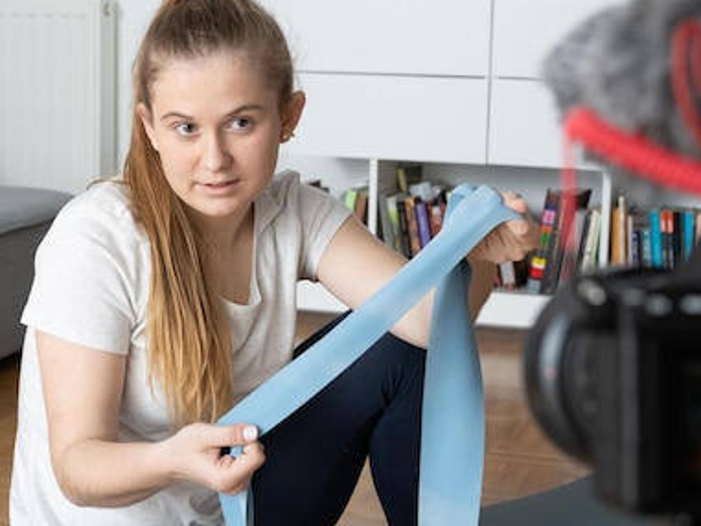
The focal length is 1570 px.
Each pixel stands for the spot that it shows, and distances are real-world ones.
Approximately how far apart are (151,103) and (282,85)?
0.14 meters

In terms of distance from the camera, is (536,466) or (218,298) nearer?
(218,298)

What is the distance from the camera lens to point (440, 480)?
166cm

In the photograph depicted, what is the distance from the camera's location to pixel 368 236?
185 cm

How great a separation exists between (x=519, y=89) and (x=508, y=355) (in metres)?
0.65

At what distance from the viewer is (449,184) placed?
429 centimetres

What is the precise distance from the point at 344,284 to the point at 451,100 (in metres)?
2.11

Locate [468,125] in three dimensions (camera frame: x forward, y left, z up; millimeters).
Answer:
(3864, -290, 337)

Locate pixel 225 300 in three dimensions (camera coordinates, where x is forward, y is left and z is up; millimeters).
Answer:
(1720, 137, -41)

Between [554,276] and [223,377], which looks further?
[554,276]

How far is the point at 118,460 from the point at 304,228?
0.51 metres

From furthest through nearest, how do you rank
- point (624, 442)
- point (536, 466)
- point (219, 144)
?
point (536, 466) → point (219, 144) → point (624, 442)

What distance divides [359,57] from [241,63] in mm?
2346

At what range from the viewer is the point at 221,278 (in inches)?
68.4

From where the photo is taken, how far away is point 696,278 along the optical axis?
21.4 inches

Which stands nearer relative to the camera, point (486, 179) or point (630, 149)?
point (630, 149)

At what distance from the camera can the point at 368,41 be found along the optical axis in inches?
153

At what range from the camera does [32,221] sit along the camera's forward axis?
3.53 metres

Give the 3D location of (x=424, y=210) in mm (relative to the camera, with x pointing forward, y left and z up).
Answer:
(4028, -189, 135)

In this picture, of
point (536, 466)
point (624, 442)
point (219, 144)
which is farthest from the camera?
point (536, 466)

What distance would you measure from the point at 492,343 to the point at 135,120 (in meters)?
2.34

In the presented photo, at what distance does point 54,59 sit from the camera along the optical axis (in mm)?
4405

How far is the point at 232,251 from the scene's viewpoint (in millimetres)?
1755
